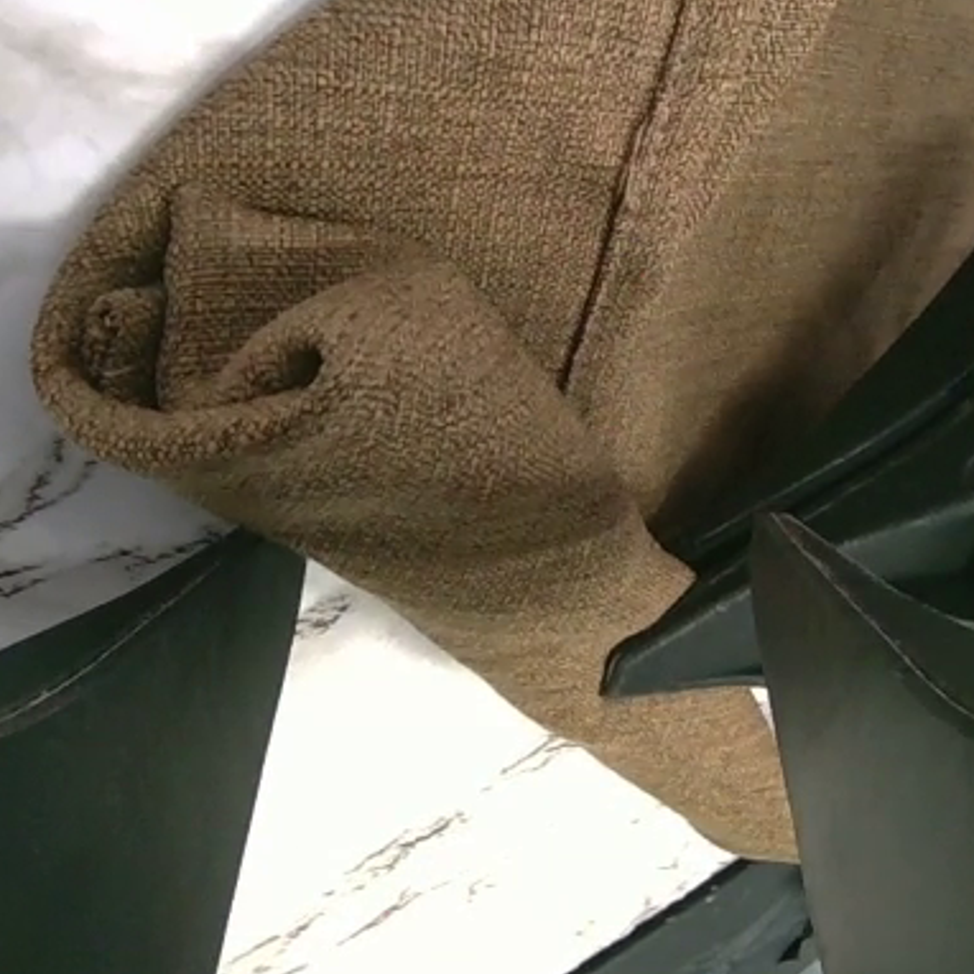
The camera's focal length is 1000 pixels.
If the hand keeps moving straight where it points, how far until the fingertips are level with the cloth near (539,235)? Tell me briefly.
Roughly 3.5 centimetres.
